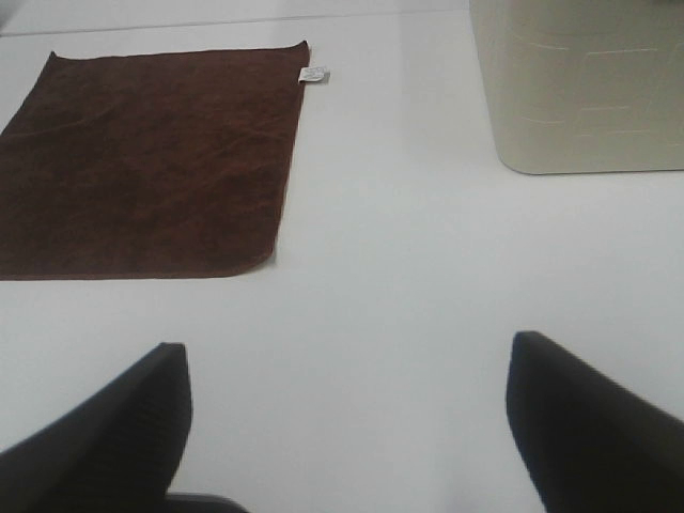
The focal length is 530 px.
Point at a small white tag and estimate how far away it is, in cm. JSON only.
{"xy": [316, 74], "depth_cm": 57.8}
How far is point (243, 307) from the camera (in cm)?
41.4
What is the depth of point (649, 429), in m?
0.078
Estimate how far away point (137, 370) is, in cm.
10.2
